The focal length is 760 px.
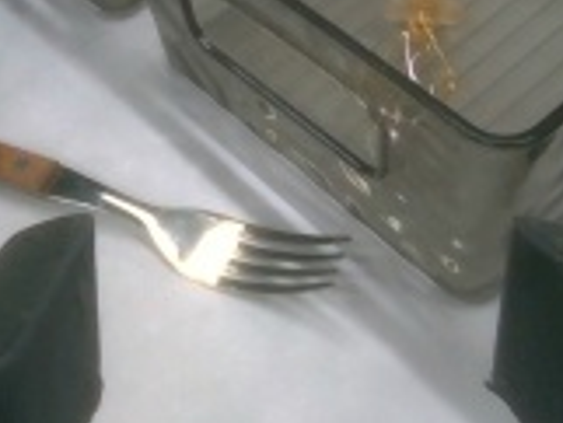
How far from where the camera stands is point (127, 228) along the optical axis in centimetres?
24.6

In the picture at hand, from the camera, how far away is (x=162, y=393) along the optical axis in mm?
214

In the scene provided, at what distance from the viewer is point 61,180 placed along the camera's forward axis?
246 mm

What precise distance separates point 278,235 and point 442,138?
81 millimetres

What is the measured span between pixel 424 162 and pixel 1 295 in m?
0.121

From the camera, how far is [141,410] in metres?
0.212

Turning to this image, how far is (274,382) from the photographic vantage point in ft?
0.697

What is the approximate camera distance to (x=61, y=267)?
8.2 centimetres

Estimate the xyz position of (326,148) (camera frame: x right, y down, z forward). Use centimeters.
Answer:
(1.2, -1.8, 21.8)

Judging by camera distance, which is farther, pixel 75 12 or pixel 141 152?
pixel 75 12

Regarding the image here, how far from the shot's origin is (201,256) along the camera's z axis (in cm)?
23.7

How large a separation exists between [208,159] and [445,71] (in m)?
0.085

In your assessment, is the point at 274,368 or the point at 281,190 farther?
the point at 281,190

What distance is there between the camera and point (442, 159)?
0.172 m

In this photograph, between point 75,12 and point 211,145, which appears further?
point 75,12

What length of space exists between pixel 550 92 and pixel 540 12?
37mm

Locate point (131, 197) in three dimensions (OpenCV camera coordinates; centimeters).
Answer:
(-5.1, -0.5, 25.2)

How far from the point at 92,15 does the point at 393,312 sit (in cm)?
17.4

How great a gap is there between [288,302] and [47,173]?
91 millimetres

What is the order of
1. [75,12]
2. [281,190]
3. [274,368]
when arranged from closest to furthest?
1. [274,368]
2. [281,190]
3. [75,12]

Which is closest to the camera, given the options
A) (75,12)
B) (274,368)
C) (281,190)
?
(274,368)

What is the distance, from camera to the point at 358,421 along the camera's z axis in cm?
20.5

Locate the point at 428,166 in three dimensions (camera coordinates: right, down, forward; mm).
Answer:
(33, -10, 178)
